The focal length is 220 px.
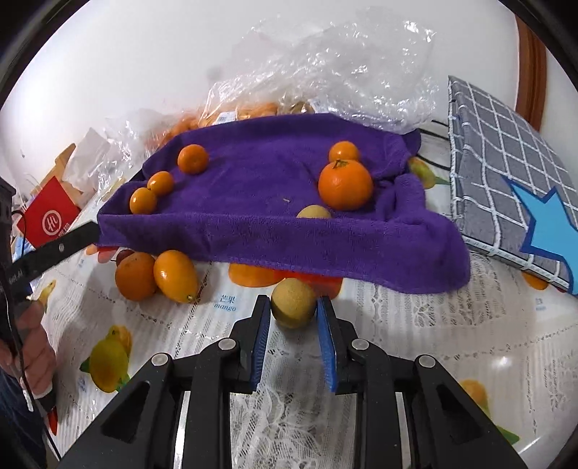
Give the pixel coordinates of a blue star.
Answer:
(551,226)

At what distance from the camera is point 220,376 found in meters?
0.06

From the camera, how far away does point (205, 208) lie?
0.21 metres

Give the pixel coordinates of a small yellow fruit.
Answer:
[313,212]

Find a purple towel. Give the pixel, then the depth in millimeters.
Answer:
(253, 173), 235 millimeters

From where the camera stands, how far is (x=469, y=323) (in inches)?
4.05

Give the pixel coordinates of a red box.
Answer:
(49, 217)

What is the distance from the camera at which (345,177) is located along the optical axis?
15.5 cm

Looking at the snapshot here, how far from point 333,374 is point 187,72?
23.60 inches

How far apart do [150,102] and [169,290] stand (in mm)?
595

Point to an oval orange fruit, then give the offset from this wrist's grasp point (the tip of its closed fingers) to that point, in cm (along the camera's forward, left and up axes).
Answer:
(176, 276), offset (0.5, 7.9, 1.6)

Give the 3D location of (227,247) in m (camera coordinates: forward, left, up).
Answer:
(0.154, 0.047, -0.001)

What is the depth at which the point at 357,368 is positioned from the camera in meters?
0.07

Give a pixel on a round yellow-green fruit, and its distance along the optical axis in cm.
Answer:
[293,303], 10.8 cm

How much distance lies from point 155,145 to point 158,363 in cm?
43.4

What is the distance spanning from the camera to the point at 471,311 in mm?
107

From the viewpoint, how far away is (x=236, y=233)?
0.472 feet

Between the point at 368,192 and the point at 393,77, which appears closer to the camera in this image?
the point at 368,192

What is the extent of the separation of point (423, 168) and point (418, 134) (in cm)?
4.5

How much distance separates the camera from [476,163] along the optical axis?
0.540 feet

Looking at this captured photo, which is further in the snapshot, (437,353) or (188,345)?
(188,345)

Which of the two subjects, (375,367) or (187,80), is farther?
(187,80)

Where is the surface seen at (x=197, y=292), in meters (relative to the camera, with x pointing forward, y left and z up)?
(0.153, 0.071, -0.034)
